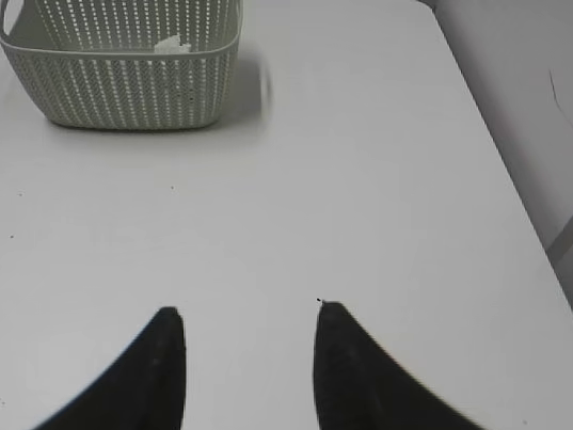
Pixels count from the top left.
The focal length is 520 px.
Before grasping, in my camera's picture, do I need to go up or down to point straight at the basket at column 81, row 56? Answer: up
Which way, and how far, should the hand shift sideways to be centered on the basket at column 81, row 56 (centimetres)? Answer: 12.9 cm left
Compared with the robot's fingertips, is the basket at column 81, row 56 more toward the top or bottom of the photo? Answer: top
